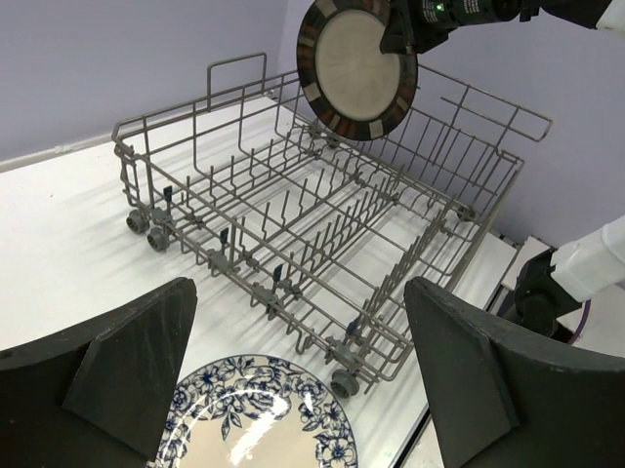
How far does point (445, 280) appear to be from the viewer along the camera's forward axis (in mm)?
640

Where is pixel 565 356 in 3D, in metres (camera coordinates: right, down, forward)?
(0.045, 0.021, 0.068)

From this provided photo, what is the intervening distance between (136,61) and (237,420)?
2.153 ft

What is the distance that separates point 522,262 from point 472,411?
72.9cm

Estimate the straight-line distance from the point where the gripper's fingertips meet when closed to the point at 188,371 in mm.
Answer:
346

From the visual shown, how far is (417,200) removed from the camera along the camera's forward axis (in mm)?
786

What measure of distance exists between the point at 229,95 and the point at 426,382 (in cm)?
91.9

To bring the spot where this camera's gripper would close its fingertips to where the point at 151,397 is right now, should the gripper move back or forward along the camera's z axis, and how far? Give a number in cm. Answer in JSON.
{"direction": "back", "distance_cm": 4.1}

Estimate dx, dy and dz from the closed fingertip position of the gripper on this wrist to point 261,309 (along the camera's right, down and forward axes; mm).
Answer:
(-68, 79, 370)

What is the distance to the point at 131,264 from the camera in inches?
20.55

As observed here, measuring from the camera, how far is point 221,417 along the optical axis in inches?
16.02

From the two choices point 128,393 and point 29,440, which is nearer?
point 29,440

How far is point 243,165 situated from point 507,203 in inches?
21.67

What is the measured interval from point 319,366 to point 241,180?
377 mm

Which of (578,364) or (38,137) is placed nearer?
(578,364)

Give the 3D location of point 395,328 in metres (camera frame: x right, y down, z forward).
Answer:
(0.116, 0.128, 0.550)

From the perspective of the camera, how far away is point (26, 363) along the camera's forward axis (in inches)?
2.58

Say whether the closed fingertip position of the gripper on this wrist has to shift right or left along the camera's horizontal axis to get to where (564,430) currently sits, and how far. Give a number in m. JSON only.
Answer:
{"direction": "right", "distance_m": 0.044}

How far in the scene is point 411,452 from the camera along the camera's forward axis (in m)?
0.432

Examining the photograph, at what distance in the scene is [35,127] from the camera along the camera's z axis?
639mm

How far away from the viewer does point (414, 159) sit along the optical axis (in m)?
0.880

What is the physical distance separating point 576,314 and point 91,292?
75.6cm

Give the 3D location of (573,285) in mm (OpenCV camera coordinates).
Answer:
(312, 55, 457)

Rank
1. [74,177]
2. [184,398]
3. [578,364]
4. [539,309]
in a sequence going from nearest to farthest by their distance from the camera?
[578,364], [184,398], [539,309], [74,177]

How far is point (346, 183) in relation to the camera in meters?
0.753

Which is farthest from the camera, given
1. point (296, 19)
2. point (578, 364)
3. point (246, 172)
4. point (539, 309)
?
point (296, 19)
